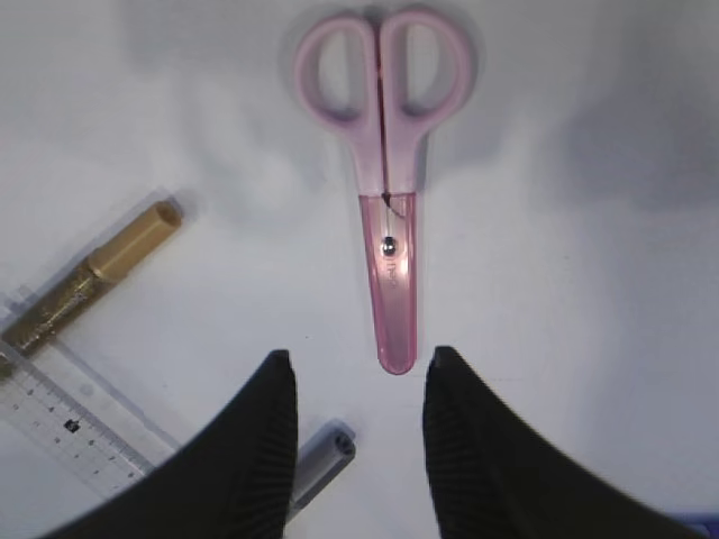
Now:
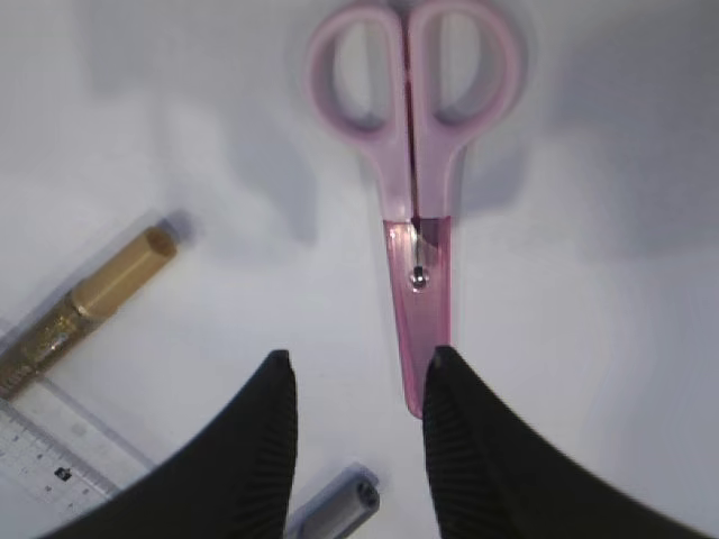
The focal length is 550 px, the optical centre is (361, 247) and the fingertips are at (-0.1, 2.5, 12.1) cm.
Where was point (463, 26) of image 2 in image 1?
[425, 34]
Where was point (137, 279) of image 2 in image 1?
[147, 245]
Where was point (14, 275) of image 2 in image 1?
[35, 246]
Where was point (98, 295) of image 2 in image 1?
[112, 259]
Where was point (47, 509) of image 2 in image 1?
[55, 460]
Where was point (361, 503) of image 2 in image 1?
[339, 452]
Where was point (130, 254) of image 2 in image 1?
[142, 222]
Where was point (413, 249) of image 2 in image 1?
[384, 221]
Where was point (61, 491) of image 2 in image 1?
[69, 442]
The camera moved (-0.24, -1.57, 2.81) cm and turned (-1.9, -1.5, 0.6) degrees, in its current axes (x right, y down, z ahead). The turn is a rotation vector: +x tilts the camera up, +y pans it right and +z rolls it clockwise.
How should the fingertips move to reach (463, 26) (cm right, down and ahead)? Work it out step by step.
Same point in image 1: (425, 34)
Lens distortion: small
Corrected for the turn = (425, 34) rotated by (1.9, 1.5, -0.6) degrees = (438, 11)
Shift in x = 438 - 463 = -25 px
Pixels from centre = 438 - 361 = 77 px
Depth = (focal length × move right - pixels from centre × move ahead) / shift = (550 × (-0.24) - 77 × 2.81) / (-25) = (-132 - 216.37) / (-25) = -348.37 / (-25) = 13.9 cm
Right of the camera = (x - centre x) × depth / focal length = (463 - 361) × 13.9 / 550 = 2.6 cm
Down from the camera = (y - centre y) × depth / focal length = (26 - 247) × 13.9 / 550 = -5.6 cm
From the fingertips = (right, down, depth) - fingertips = (2.6, -5.6, 13.9) - (-0.1, 2.5, 12.1) = (2.7, -8.1, 1.8) cm
If I closed now, would that point be between the fingertips? no
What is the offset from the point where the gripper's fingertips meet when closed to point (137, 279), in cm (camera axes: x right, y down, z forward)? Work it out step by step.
Same point in image 1: (147, 245)
Lens distortion: small
Corrected for the turn = (147, 245) rotated by (1.9, 1.5, -0.6) degrees = (163, 229)
Shift in y = 229 - 279 = -50 px
Pixels from centre = 229 - 247 = -18 px
Depth = (focal length × move down - pixels from centre × move ahead) / shift = (550 × (-1.57) - (-18) × 2.81) / (-50) = (-863.5 - (-50.58)) / (-50) = -812.92 / (-50) = 16.3 cm
Right of the camera = (x - centre x) × depth / focal length = (137 - 361) × 16.3 / 550 = -6.6 cm
Down from the camera = (y - centre y) × depth / focal length = (279 - 247) × 16.3 / 550 = 0.9 cm
From the fingertips = (right, down, depth) - fingertips = (-6.6, 0.9, 16.3) - (-0.1, 2.5, 12.1) = (-6.5, -1.6, 4.2) cm
If I closed now, would that point be between the fingertips? no
